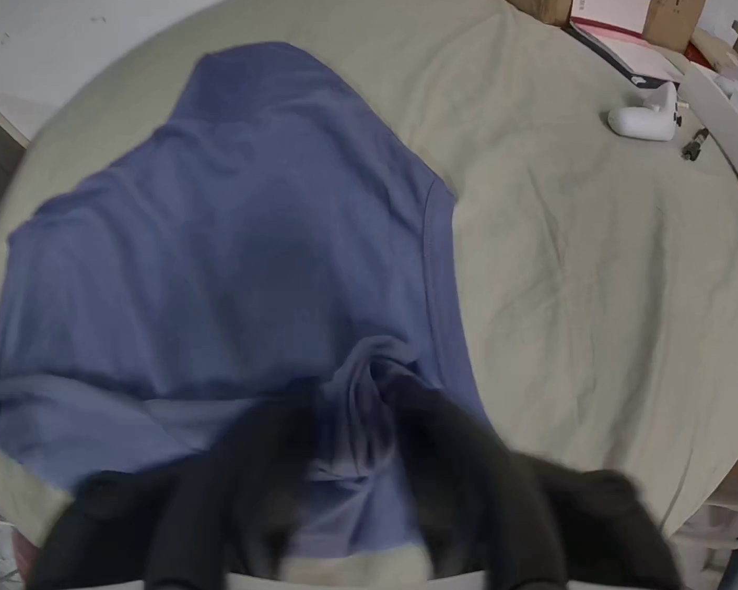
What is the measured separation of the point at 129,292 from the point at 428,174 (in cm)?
27.0

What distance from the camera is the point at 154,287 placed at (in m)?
0.210

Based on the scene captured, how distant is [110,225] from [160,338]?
15.3 centimetres

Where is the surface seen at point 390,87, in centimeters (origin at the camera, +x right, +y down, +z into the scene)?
(2.2, -18.7, 22.4)

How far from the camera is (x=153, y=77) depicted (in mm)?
322

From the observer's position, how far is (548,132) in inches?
7.67

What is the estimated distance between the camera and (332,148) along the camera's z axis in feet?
0.697

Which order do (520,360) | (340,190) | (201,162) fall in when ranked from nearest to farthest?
(520,360) → (340,190) → (201,162)

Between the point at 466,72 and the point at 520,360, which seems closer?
the point at 520,360

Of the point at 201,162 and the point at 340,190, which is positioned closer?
the point at 340,190

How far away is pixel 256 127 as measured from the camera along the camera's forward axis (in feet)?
0.740

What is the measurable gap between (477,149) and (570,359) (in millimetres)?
158

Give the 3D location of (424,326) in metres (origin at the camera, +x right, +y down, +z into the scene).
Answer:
(0.032, 0.018, 0.166)

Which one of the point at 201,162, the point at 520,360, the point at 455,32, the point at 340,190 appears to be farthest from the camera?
the point at 455,32

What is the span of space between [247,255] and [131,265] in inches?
5.11

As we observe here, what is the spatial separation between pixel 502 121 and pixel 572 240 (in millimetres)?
115

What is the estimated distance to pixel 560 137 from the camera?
192mm

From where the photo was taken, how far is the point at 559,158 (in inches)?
7.35

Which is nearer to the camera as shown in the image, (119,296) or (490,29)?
(119,296)

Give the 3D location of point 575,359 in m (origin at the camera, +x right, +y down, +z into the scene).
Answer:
(0.121, 0.041, 0.148)

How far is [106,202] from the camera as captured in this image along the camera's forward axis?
0.235 meters

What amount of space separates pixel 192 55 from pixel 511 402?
23.96 inches

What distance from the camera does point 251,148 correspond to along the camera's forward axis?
22.3 centimetres
